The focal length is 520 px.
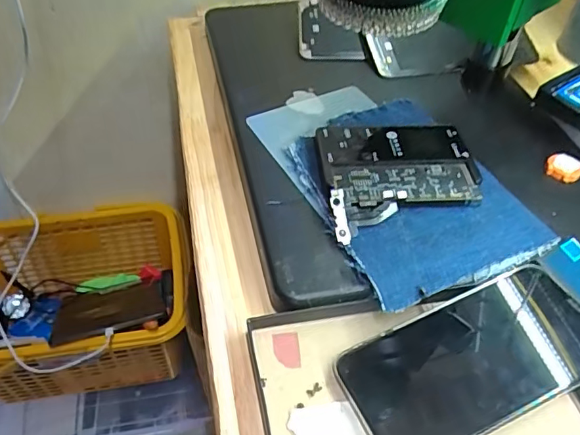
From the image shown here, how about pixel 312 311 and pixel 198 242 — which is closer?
pixel 312 311

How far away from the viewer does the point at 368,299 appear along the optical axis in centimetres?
31.1

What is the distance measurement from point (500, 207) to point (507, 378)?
12.1cm

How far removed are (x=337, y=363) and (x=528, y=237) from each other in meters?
0.148

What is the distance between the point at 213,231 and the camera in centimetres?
36.2

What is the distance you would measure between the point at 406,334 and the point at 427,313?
0.019 meters

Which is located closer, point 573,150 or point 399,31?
point 399,31

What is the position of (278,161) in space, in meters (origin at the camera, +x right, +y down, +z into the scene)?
(-0.009, -0.041, 0.380)

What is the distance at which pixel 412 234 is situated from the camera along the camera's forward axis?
1.087 ft

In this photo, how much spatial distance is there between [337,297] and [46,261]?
2.349ft

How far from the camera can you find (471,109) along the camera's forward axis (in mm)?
426

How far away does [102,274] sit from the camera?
0.918 metres

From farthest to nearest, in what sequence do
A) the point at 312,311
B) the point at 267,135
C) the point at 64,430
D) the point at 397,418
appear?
the point at 64,430
the point at 267,135
the point at 312,311
the point at 397,418

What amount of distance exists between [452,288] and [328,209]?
0.090 meters

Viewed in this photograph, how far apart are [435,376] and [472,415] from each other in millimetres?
26

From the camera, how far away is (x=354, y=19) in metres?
0.279

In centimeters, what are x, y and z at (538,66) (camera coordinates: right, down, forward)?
(23.2, -14.1, 49.8)

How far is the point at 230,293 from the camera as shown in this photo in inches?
12.81

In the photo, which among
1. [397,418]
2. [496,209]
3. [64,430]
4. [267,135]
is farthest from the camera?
[64,430]

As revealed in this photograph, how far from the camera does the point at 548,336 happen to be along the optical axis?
0.288m

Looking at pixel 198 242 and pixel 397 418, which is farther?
pixel 198 242

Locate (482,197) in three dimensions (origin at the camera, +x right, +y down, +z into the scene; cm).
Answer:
(12.7, -1.3, 35.1)

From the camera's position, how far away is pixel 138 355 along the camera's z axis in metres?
0.779
